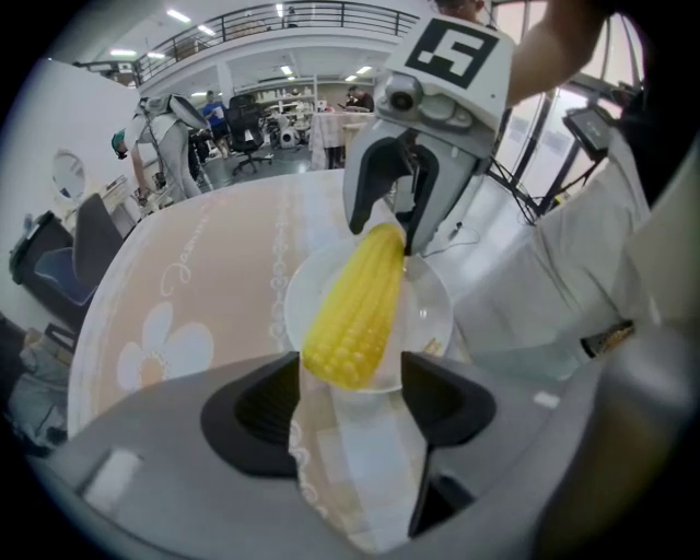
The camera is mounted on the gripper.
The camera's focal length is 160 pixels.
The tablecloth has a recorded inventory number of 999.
Would you say the white plate located at column 432, row 312 lies more than 11cm from where the camera is?
Answer:
yes
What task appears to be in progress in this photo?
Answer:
An item of food is being handled with grippers above a plate on a table.
Depth reading at the spot at column 323, row 185, in cm?
Answer:
about 30.2cm
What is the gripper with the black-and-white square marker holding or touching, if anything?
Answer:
A yellow corn cob
i need the depth for the spot at column 370, row 404
Give it in cm.
Answer:
about 10.0cm
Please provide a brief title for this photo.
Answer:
Gripper Work at a Table in a Workshop
From where this photo was taken, how far away is the spot at column 246, row 289, in cm?
Answer:
about 15.5cm
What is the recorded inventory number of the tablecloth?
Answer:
999
